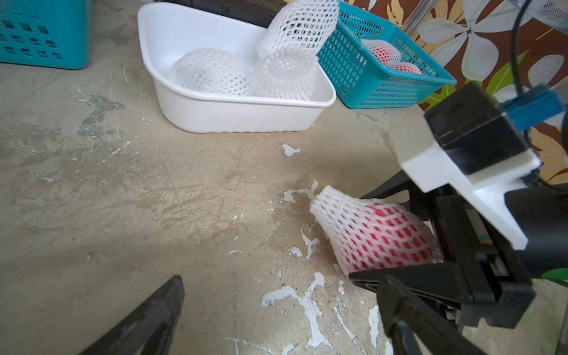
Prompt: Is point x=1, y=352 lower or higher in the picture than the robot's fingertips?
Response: Lower

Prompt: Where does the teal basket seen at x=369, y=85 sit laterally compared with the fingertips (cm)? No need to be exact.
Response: 16 cm to the right

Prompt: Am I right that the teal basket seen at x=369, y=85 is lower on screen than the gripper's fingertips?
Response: No

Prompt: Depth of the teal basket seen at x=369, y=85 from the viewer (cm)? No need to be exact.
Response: 37 cm

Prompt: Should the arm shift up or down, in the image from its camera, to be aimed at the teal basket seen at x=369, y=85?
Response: Up

